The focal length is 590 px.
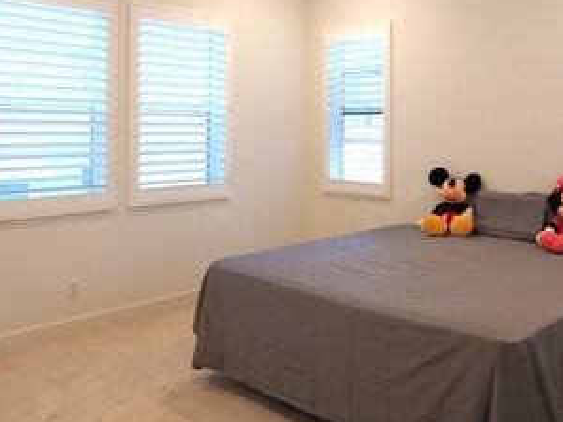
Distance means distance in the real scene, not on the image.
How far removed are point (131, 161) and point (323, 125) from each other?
5.55 feet

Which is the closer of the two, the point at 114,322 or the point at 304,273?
the point at 304,273

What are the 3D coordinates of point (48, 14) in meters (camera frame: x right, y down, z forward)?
(-1.39, -1.20, 3.69)

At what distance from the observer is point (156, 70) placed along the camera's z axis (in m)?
4.19

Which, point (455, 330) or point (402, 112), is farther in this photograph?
point (402, 112)

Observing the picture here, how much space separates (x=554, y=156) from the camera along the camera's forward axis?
354 centimetres

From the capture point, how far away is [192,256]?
15.0 feet

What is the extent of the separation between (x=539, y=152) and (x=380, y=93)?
1.41 metres

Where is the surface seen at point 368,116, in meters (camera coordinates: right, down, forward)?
(0.72, -0.77, 4.69)

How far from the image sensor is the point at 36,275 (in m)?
3.81

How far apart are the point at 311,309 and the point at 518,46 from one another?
233 centimetres

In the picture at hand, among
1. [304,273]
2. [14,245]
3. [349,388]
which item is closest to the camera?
[349,388]

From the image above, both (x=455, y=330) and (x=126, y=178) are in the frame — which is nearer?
(x=455, y=330)

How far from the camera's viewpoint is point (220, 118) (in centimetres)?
460

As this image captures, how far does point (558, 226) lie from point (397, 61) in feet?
5.88

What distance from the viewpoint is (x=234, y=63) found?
15.2 feet

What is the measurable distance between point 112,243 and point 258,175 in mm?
1335

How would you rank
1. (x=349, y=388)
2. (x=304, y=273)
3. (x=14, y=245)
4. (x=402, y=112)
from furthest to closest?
1. (x=402, y=112)
2. (x=14, y=245)
3. (x=304, y=273)
4. (x=349, y=388)

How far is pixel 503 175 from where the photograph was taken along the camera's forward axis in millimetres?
3838

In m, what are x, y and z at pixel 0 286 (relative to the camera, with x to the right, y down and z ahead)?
(-1.62, 0.44, 3.68)

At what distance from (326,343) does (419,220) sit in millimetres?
2085

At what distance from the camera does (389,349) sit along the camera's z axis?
7.45 ft

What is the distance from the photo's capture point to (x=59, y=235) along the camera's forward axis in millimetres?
3882
